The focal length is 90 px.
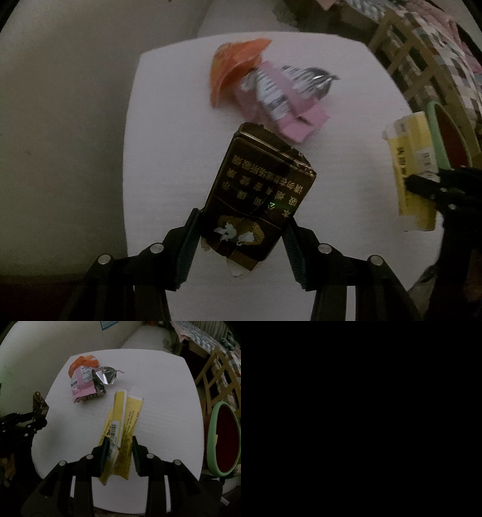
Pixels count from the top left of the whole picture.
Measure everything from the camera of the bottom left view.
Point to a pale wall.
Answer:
(37,351)

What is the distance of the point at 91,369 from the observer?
7.33 inches

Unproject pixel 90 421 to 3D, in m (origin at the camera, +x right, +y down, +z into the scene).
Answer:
(-0.073, 0.015, 0.219)

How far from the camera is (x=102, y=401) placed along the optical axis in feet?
0.765

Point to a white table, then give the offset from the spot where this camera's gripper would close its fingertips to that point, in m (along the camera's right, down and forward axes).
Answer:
(158, 414), offset (0.089, -0.039, 0.074)

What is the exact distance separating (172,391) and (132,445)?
20.0 cm

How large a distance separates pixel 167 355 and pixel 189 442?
1.059 ft

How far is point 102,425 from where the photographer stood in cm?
21.3

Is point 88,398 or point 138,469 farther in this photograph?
point 88,398

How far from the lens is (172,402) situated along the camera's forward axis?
209 millimetres

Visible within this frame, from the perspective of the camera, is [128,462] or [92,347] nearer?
[128,462]

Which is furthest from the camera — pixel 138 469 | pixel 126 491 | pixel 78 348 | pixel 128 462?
pixel 78 348

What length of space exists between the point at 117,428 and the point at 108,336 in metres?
1.065

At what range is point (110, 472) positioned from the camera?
9.4cm

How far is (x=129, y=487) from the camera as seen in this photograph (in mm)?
156

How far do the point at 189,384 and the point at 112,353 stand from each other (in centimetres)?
30.2

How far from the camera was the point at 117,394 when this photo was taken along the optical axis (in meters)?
0.102

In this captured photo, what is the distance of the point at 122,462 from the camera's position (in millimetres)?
103

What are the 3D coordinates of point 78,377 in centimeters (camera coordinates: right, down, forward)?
(-9.7, -9.0, 18.9)
